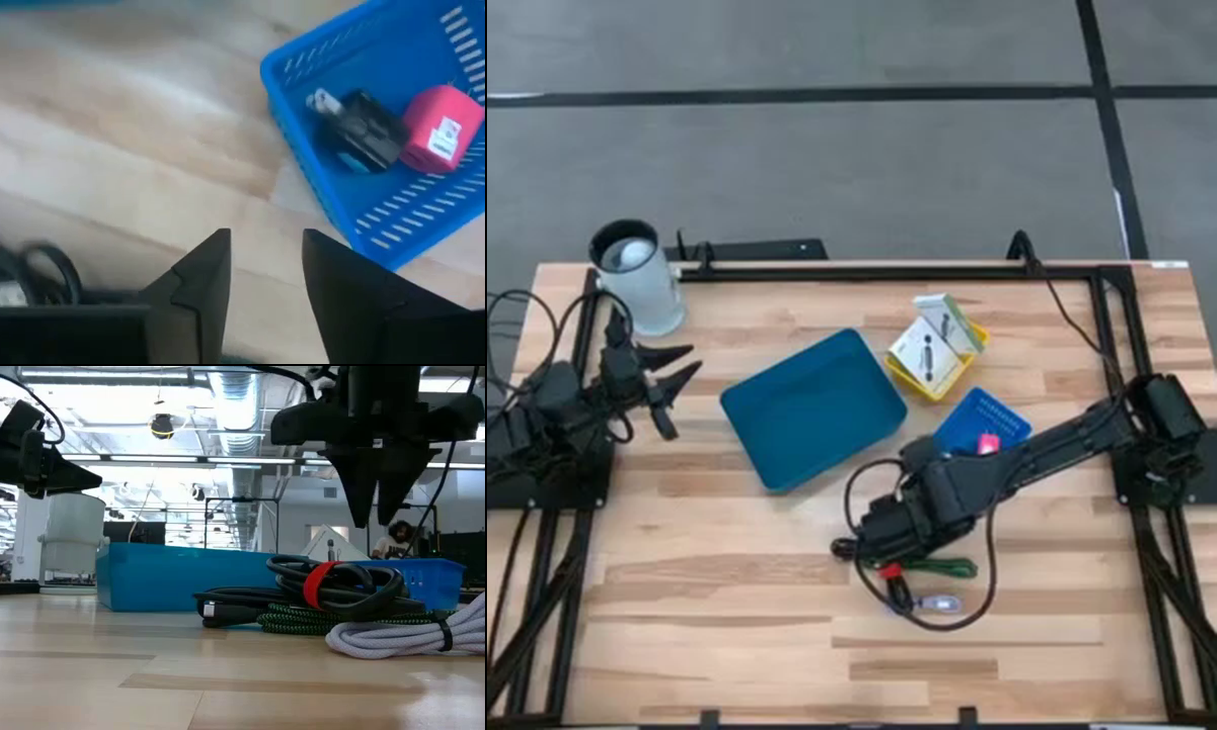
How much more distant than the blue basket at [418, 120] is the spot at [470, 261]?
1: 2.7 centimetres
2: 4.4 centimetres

2

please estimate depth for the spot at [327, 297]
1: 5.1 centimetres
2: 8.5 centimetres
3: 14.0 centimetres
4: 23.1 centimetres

2

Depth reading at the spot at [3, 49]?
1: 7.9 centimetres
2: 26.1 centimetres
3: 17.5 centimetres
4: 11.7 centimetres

3

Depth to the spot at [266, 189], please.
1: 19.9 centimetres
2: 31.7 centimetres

1

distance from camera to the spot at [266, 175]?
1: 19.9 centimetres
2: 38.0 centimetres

1

